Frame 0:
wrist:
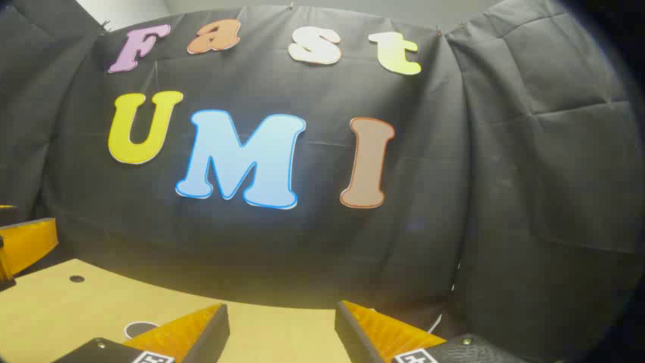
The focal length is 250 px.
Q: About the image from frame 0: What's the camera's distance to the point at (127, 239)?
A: 57.1 cm
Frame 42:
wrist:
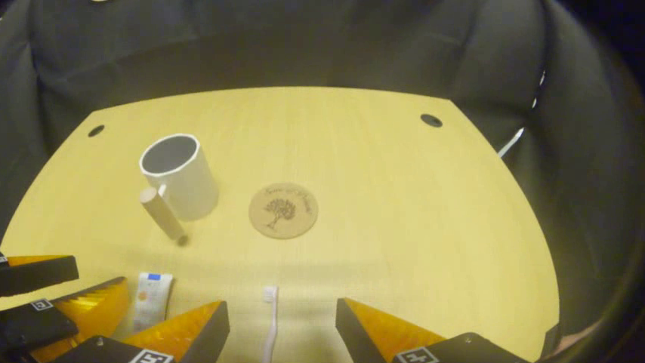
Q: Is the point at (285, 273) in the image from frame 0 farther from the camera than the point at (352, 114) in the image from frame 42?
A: Yes
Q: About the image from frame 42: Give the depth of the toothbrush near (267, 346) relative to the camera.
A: 18.9 cm
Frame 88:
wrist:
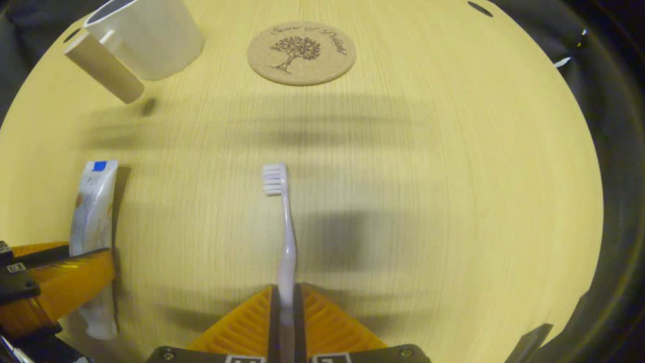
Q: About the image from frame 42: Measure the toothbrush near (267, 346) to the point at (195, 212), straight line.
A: 21.0 cm
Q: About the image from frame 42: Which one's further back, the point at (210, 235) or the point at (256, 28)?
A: The point at (256, 28)
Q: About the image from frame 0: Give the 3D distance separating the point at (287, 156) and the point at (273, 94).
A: 24.6 cm
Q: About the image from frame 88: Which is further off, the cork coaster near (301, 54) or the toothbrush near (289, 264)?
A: The cork coaster
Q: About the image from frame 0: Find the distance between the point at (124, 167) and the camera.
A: 59.4 cm
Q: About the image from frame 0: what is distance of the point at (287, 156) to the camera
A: 68.9 cm
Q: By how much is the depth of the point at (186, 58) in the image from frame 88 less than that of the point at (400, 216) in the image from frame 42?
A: 16.6 cm
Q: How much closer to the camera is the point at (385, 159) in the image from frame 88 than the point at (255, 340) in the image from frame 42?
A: 2.8 cm
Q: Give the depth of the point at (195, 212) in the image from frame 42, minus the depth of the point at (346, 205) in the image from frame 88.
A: 12.8 cm
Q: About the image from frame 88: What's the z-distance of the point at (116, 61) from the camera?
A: 9.8 cm
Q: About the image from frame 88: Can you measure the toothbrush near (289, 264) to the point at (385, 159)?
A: 10.3 cm
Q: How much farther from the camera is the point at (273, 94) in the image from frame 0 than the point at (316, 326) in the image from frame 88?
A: 63.7 cm
